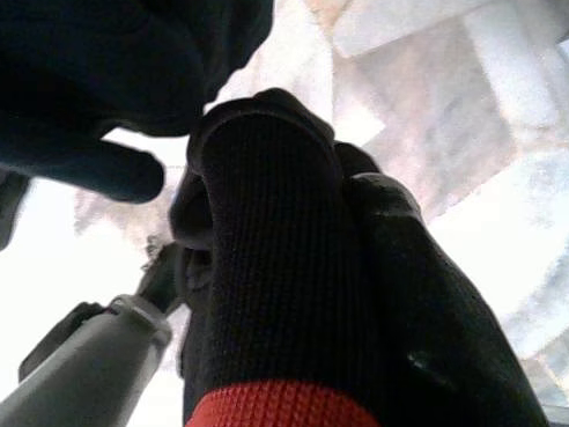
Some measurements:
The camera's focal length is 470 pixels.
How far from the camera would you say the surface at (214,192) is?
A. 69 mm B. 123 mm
A. 69 mm
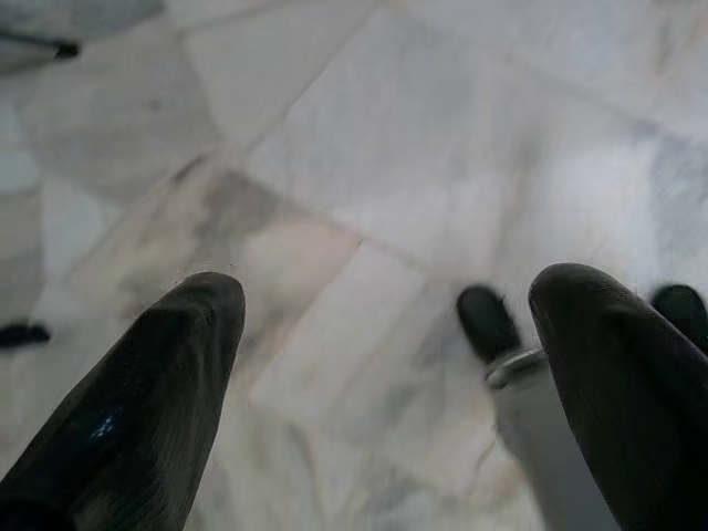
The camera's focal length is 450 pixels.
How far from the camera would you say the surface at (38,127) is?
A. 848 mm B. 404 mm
A. 848 mm
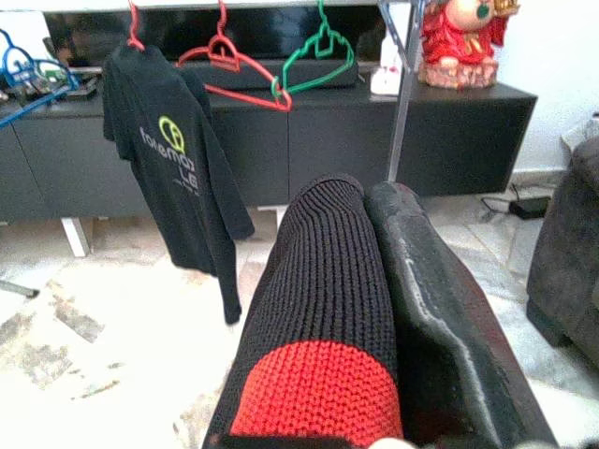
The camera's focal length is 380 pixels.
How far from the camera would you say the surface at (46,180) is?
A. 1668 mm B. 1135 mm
B. 1135 mm
